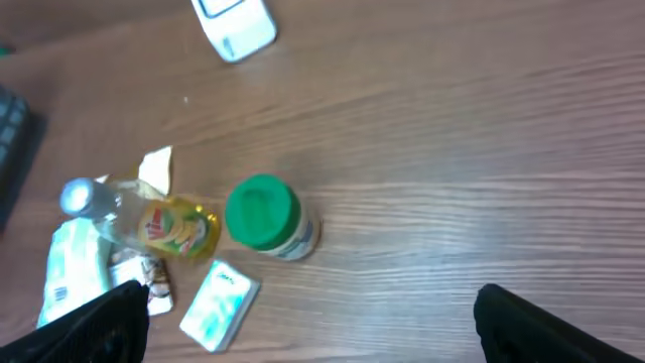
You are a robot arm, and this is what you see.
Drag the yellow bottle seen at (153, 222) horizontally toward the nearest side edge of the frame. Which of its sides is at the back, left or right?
right
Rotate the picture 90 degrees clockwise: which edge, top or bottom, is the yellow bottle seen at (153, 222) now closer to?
top
